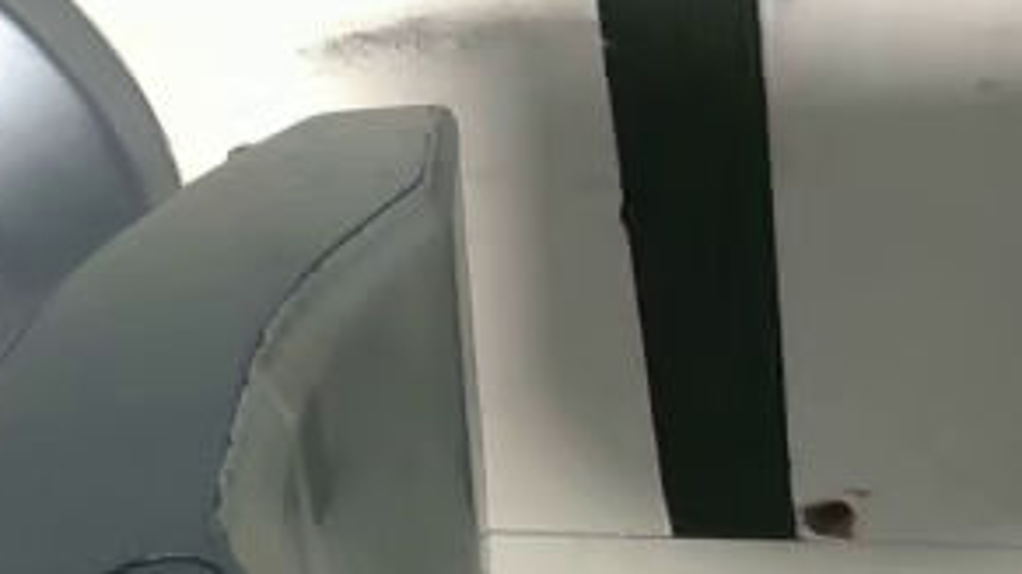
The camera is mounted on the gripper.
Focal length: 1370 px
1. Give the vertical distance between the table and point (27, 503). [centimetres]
It's 10.7 centimetres up.
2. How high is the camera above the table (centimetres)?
It's 15.7 centimetres up.
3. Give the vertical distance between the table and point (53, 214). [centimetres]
Its height is 1.6 centimetres.
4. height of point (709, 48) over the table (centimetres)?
It's 0.0 centimetres up.
